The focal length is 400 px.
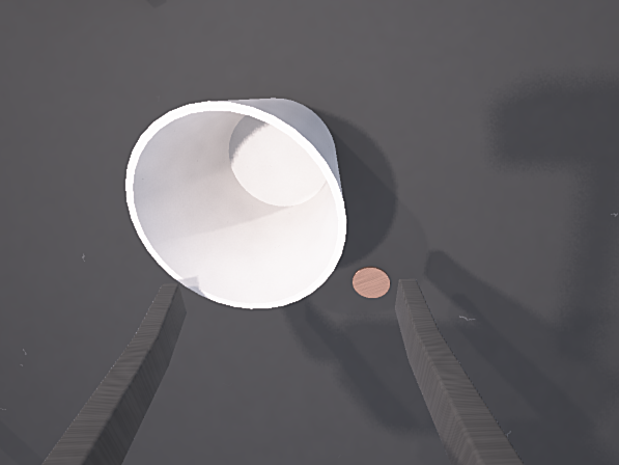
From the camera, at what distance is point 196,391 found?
0.348 m

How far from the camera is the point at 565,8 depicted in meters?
0.168

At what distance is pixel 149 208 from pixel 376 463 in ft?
1.004

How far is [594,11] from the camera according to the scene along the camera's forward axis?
16.7 centimetres

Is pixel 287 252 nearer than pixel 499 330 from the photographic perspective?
Yes

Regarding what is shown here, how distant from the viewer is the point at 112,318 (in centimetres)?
32.0

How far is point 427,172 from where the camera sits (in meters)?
0.214

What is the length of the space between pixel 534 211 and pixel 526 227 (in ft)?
0.034

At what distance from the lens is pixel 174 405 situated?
364mm

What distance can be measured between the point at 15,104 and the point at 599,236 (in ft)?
1.134

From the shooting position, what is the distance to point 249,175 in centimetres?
23.0

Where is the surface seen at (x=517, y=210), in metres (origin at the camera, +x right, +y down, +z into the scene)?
(0.113, -0.012, 0.214)

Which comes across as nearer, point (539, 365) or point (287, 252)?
point (287, 252)

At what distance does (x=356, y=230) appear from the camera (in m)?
0.239

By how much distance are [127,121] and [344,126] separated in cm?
12.8

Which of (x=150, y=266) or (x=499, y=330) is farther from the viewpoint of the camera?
(x=150, y=266)

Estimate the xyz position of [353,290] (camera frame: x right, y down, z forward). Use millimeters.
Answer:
(29, 38, 261)
